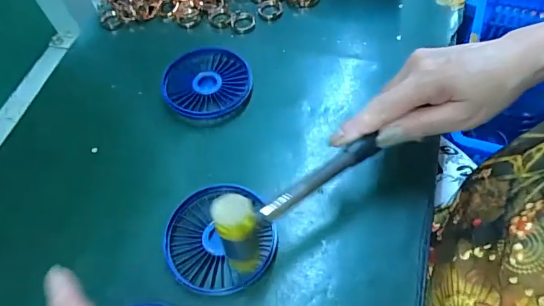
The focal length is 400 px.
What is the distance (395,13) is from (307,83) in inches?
5.61

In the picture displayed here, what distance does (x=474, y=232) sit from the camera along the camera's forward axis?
233 millimetres

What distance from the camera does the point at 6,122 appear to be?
404mm

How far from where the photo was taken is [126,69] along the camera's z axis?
0.430m

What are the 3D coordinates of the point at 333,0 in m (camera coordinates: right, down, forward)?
(0.072, -0.176, 0.467)

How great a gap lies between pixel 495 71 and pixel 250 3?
284mm

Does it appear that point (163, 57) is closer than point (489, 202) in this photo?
No

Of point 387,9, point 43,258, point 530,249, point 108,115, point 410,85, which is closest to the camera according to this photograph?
point 530,249

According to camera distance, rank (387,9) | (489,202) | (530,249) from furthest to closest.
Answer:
(387,9) → (489,202) → (530,249)

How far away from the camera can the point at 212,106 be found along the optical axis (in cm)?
39.3

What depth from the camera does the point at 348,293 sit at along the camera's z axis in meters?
0.299

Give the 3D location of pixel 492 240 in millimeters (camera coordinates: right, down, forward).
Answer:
(121, 48, 221)

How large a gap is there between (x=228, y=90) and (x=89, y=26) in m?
0.189

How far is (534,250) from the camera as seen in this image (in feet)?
0.651

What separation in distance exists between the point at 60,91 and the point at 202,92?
14.2 cm

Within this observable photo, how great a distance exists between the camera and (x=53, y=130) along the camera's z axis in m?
0.382

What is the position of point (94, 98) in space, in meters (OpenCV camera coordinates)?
(-0.180, -0.055, 0.408)

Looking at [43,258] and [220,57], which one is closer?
[43,258]

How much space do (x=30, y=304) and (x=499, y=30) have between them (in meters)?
1.102

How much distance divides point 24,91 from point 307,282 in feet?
1.160

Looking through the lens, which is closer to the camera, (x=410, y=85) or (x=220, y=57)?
(x=410, y=85)

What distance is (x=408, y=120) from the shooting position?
287 millimetres

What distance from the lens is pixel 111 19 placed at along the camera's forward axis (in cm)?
46.0
